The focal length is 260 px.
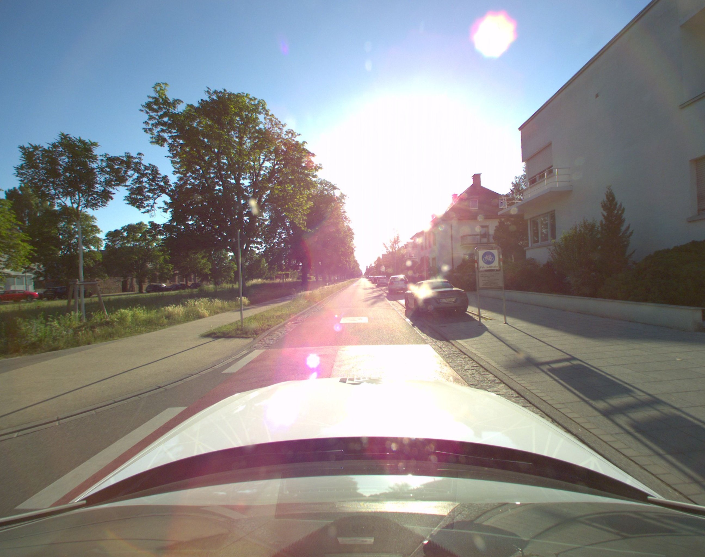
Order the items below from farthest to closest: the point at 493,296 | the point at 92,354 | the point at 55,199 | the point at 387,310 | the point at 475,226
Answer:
the point at 475,226, the point at 493,296, the point at 387,310, the point at 55,199, the point at 92,354

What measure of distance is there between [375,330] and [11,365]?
7512 millimetres

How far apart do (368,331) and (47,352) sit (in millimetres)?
7269

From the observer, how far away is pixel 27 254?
2331cm

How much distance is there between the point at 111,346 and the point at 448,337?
8081 mm

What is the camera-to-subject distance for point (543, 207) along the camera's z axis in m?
13.7

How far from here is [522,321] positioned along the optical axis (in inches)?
293

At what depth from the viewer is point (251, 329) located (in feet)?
25.8

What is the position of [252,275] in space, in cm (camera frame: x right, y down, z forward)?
(-3094, -35, 7807)

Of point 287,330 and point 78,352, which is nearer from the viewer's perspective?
point 78,352

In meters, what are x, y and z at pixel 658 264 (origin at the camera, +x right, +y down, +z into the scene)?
(7.72, -0.31, 6.77)

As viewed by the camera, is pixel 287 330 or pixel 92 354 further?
pixel 287 330

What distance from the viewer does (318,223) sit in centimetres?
3956

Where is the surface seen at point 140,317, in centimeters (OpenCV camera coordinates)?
(-727, 134, 884)

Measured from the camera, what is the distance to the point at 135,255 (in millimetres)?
39554

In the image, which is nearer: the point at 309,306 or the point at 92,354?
the point at 92,354

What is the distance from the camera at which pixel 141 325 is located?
859 centimetres

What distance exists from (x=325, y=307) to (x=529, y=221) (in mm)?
12480

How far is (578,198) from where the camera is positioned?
11.5 metres

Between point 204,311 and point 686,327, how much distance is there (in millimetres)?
14165

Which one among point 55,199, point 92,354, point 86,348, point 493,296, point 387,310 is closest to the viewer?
point 92,354

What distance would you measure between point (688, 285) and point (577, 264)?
3644 millimetres

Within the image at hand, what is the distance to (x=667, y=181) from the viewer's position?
814 centimetres
